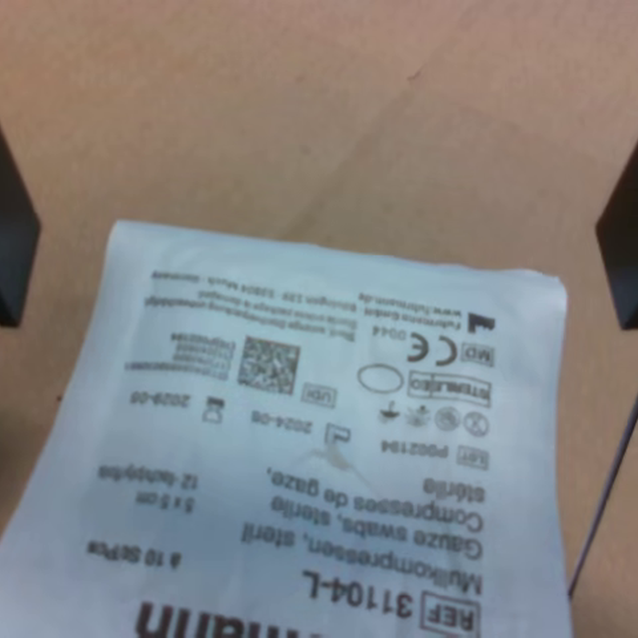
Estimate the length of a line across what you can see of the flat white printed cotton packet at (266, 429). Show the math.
Actual span ~ 7.2 cm
Endpoints: (52, 429), (554, 429)
Span in pixels = 554 - 52 = 502 px
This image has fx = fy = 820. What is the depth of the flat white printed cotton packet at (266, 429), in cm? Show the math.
Depth = focal length * actual span / span in pixels = 820 * 7.2 / 502 = 11.8 cm
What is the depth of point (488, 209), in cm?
18.1
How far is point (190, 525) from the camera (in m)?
0.105
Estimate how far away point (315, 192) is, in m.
0.178
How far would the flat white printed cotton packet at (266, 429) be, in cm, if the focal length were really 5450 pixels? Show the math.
Depth = focal length * actual span / span in pixels = 5450 * 7.2 / 502 = 78.2 cm
